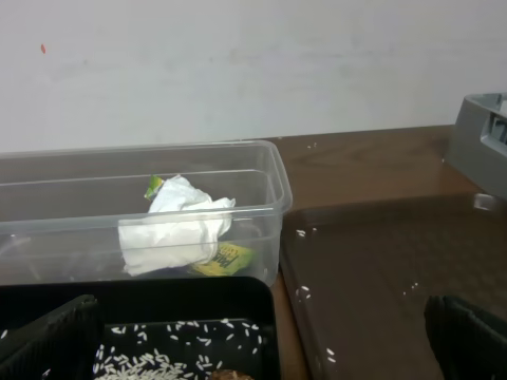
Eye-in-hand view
Relative to the end effector, the white tissue falls on the left.
The axial distance from the jaws to the white tissue is 15.1cm.
